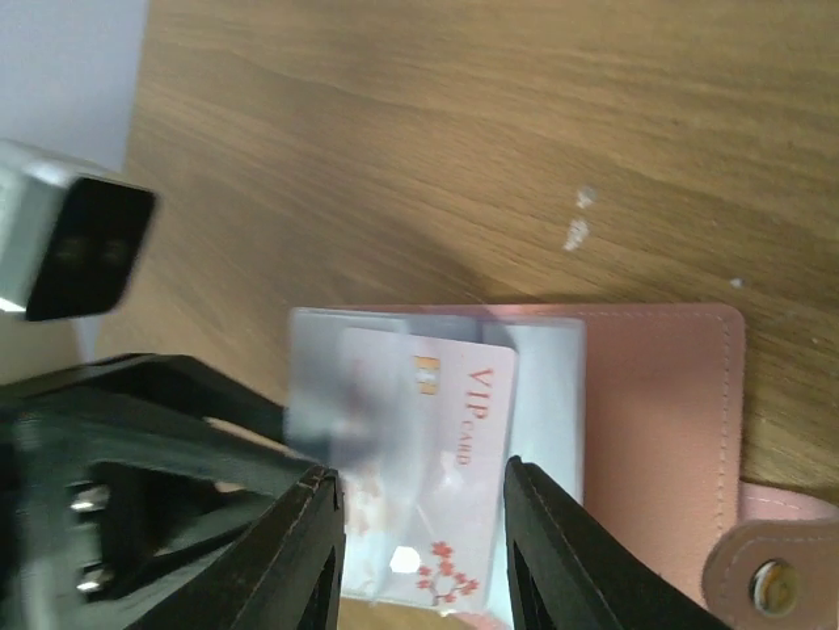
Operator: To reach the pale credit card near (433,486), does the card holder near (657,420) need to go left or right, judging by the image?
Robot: left
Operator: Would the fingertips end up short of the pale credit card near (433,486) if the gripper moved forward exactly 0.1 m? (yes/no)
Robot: no
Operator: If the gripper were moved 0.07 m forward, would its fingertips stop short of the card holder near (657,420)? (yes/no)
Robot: no
